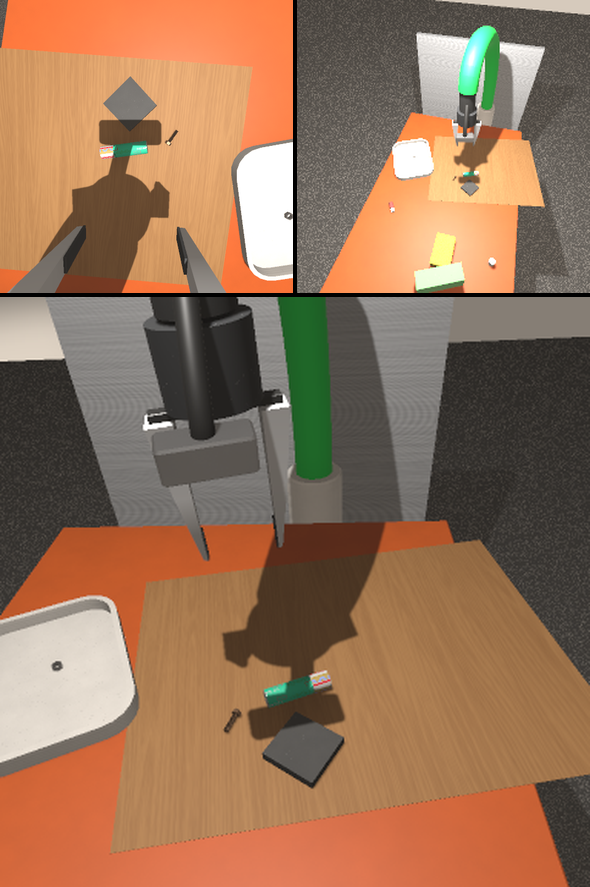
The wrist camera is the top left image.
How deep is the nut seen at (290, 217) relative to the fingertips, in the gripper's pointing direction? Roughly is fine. I'd say 15 cm.
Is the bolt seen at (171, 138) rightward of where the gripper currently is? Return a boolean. true
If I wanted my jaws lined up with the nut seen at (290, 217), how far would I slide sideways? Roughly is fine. 22 cm right or so.
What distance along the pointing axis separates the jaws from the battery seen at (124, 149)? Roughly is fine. 15 cm.
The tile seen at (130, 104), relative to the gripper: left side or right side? Left, no doubt.
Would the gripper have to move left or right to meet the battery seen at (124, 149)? Looks like left.
